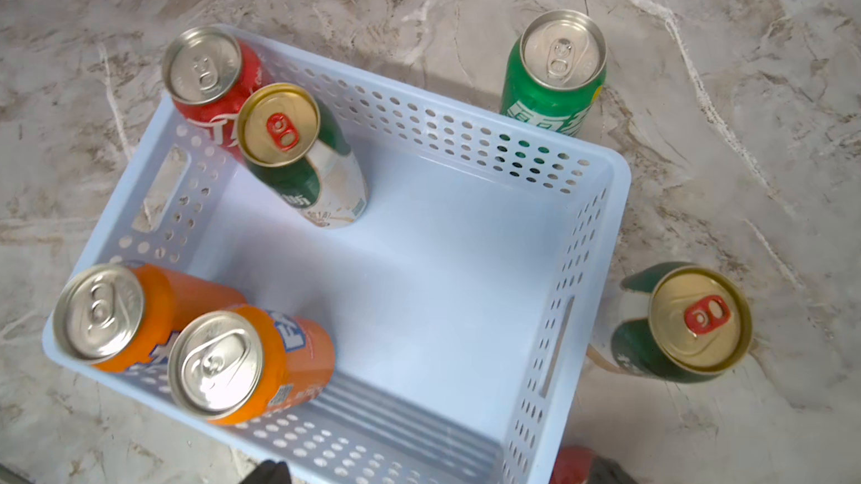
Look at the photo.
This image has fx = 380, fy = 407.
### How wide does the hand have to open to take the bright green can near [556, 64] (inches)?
I'd put it at 2.4 inches.

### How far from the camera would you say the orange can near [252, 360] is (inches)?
Looks like 8.2 inches.

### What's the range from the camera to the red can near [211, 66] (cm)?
Roughly 24.8 centimeters from the viewpoint.

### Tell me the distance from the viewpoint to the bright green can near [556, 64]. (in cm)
That's 23.9 centimeters.

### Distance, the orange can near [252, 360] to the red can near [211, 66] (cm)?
~18.3 centimeters

